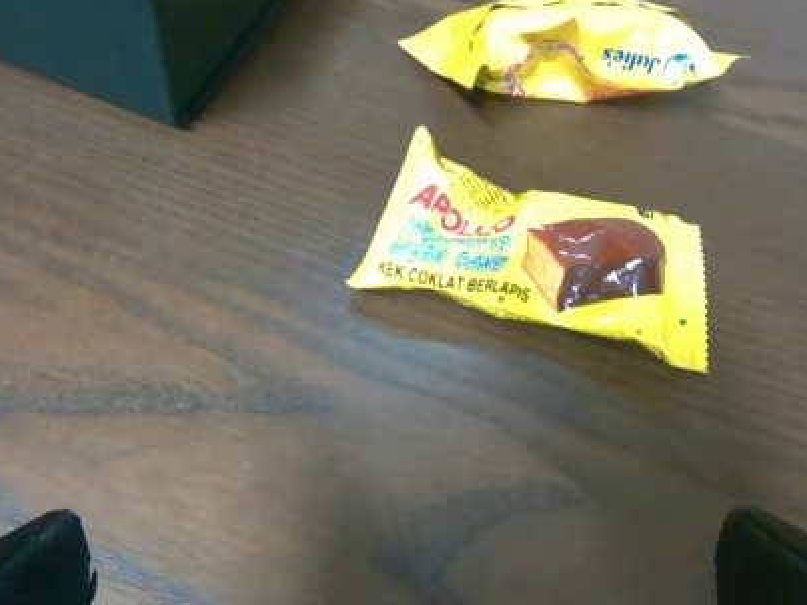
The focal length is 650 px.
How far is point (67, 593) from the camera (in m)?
0.092
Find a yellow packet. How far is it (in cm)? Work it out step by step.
Pixel: (573, 263)
Opposite edges: (387, 208), (703, 284)
Apparent size = sqrt((703 - 387)^2 + (284 - 208)^2) = 325 px
Real size: about 10.2 cm
Depth = focal length * real size / apparent size = 650 * 10.2 / 325 = 20.4 cm
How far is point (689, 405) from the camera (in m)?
0.206
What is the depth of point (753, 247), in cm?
24.1
